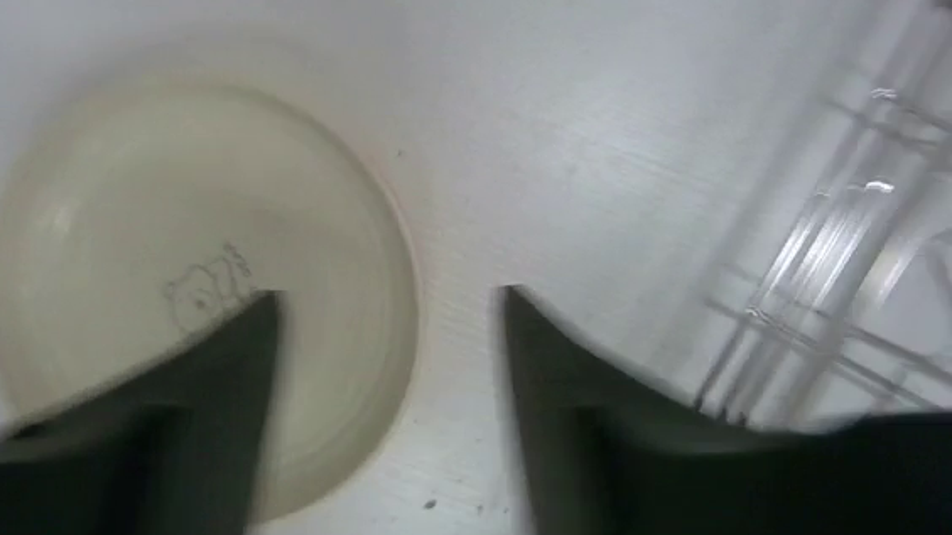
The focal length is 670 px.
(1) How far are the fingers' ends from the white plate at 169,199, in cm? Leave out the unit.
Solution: 19.8
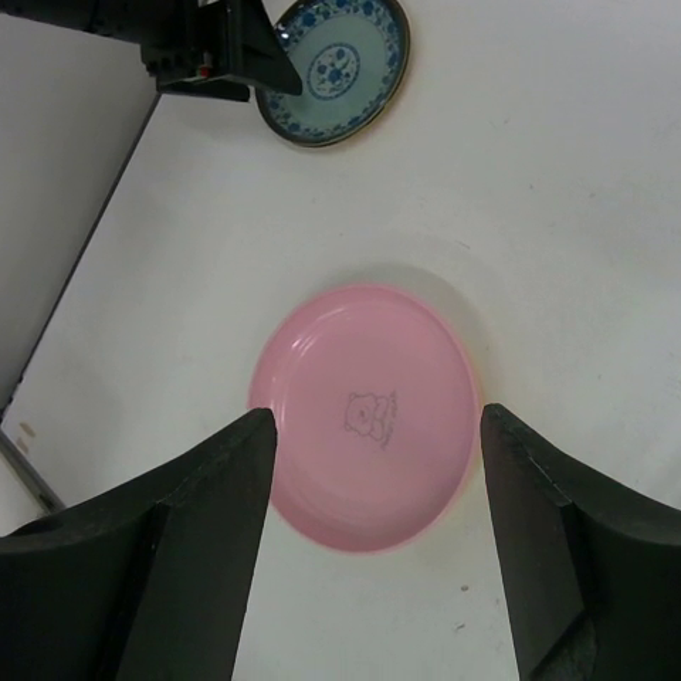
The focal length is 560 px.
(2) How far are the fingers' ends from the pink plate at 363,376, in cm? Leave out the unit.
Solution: 28.9
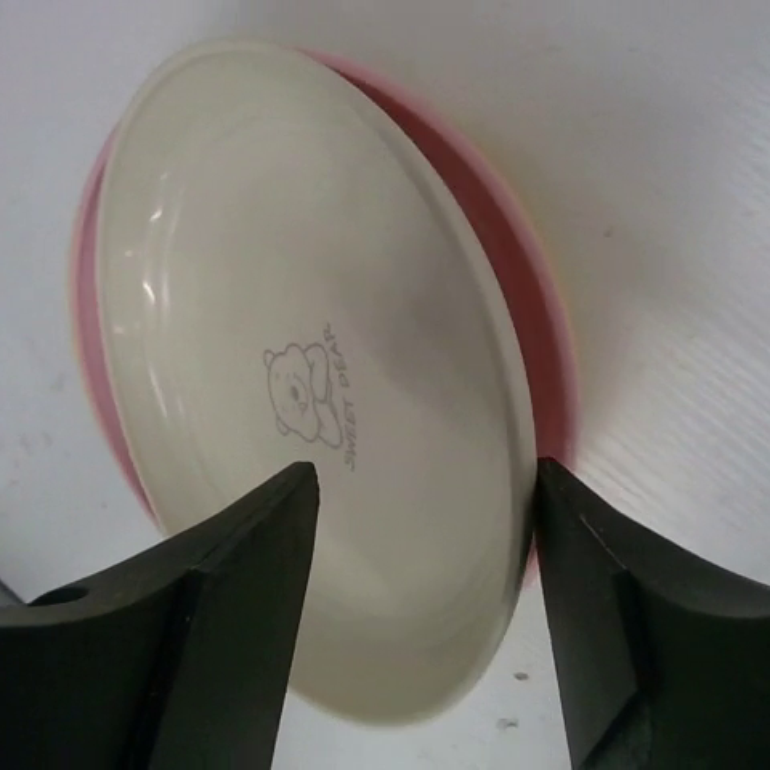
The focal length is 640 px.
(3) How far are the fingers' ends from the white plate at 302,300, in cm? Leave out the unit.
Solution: 8.1
